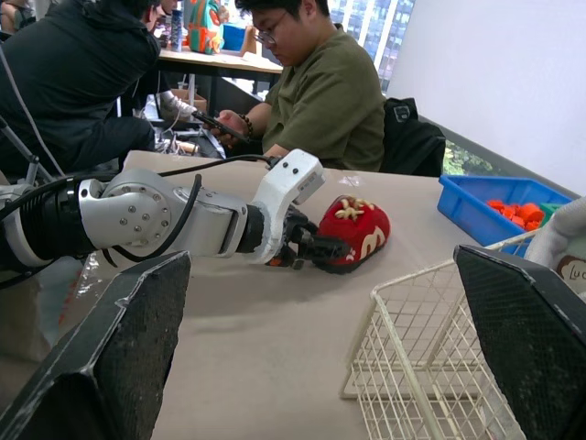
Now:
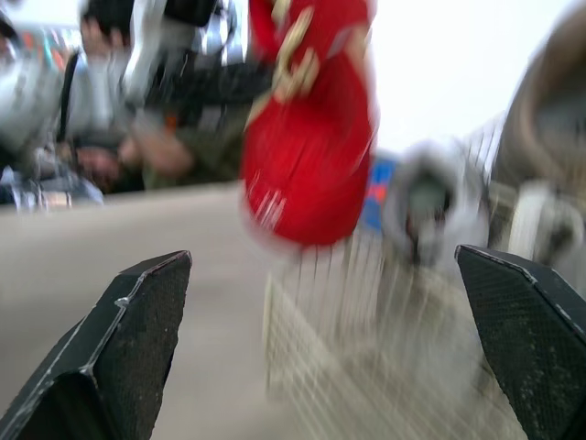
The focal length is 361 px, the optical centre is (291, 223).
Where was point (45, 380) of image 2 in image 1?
on the gripper
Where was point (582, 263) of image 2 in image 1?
out of view
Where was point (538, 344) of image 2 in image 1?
on the gripper
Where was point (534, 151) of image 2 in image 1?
out of view
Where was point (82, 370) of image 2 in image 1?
on the gripper
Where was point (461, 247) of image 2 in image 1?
on the gripper
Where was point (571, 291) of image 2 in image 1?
on the gripper
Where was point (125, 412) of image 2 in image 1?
on the gripper
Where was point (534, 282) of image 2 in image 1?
on the gripper
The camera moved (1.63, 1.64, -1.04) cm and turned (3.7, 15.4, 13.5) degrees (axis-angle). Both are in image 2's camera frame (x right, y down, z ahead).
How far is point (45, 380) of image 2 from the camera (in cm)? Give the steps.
In image 1: it moves with the camera, so can't triangulate
Depth ≈ 5.5 cm
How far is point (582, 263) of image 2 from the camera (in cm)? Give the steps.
In image 1: out of view, so can't triangulate
Depth ≈ 18.2 cm
